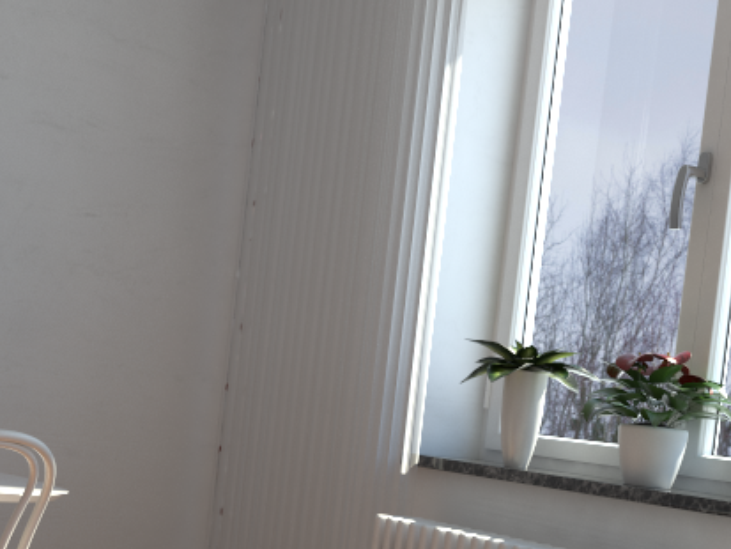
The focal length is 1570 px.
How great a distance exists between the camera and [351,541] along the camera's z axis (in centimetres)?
424

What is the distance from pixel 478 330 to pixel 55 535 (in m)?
1.50

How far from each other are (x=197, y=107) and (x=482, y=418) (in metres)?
1.47

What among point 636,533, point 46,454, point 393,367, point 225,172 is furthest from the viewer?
point 225,172

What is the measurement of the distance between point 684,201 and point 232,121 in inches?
70.1

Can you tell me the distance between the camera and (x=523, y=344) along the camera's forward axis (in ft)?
14.1

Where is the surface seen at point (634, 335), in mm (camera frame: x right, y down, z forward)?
(656, 154, 3935)

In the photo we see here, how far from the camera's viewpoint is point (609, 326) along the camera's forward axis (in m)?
4.01

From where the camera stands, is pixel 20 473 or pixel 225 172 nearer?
pixel 20 473

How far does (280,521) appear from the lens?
15.0 ft

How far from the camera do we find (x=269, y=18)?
499cm

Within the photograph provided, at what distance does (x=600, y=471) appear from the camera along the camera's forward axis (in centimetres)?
391

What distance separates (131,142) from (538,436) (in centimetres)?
167

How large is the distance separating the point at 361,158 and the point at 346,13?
465 millimetres

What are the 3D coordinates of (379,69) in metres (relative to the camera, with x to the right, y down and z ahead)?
(0.03, -0.56, 4.43)

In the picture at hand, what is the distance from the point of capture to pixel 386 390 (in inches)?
165

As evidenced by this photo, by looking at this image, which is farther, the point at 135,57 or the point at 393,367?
the point at 135,57

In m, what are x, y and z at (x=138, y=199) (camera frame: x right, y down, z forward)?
(-0.71, -0.24, 4.97)

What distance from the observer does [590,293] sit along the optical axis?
13.4ft

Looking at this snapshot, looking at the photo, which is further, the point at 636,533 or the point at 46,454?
the point at 636,533

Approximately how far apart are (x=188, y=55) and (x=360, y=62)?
787 mm

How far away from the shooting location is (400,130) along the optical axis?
14.1 ft

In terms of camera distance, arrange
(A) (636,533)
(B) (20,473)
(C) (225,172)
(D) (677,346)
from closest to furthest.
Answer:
(A) (636,533), (D) (677,346), (B) (20,473), (C) (225,172)
